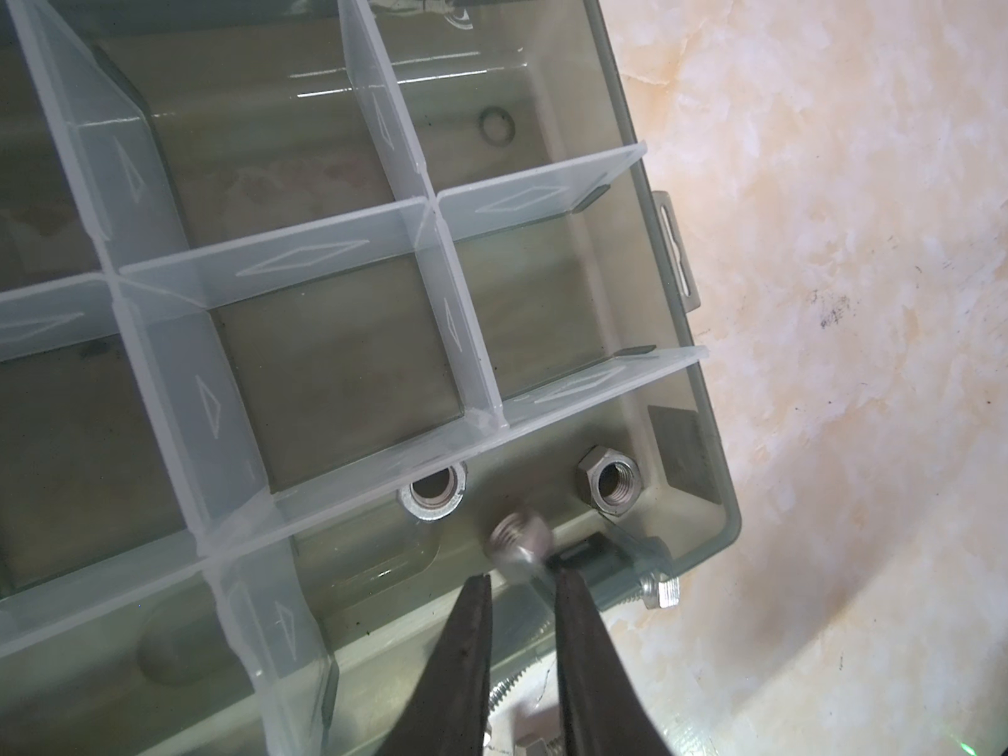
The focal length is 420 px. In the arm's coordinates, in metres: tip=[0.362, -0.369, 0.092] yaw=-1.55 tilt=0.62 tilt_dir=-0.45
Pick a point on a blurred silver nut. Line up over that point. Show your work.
Blurred silver nut: pixel (520, 537)
Going straight down, the gripper lands at: (459, 520)
Error right in the image ≈ 0.024 m
Error up in the image ≈ -0.007 m
Image right, in the arm's axes = (cos(yaw), sin(yaw)) = (cos(-1.55), sin(-1.55)) = (0.021, -1.000)
Image up, in the arm's axes = (-sin(yaw), cos(yaw)) = (1.000, 0.021)
Move = error right × image right + error up × image up = 0.024 × (0.021, -1.000) + (-0.007) × (1.000, 0.021) = (-0.006, -0.024) m
Goal = tip + move = (0.362, -0.369) + (-0.006, -0.024) = (0.356, -0.393) m
Distance to move = √((-0.006)² + (-0.024)²) = 0.025 m
Lined up to begin with (within 0.02 m)? 0.025 ≥ 0.02, so no
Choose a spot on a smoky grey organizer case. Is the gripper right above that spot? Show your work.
Smoky grey organizer case: pixel (703, 424)
Going straight down, the gripper lands at: (459, 520)
Error right in the image ≈ 0.081 m
Error up in the image ≈ 0.034 m
Image right, in the arm's axes = (cos(yaw), sin(yaw)) = (cos(-1.55), sin(-1.55)) = (0.021, -1.000)
Image up, in the arm's axes = (-sin(yaw), cos(yaw)) = (1.000, 0.021)
Move = error right × image right + error up × image up = 0.081 × (0.021, -1.000) + 0.034 × (1.000, 0.021) = (0.036, -0.080) m
Goal = tip + move = (0.362, -0.369) + (0.036, -0.080) = (0.398, -0.449) m
Distance to move = √(0.036² + (-0.080)²) = 0.088 m
Lined up (within 0.02 m)? 0.088 ≥ 0.02, so no
